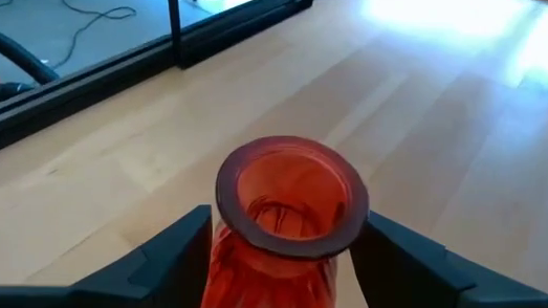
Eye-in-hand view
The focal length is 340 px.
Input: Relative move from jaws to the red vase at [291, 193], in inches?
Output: Right 0.2 inches, then up 0.3 inches, then forward 0.1 inches.
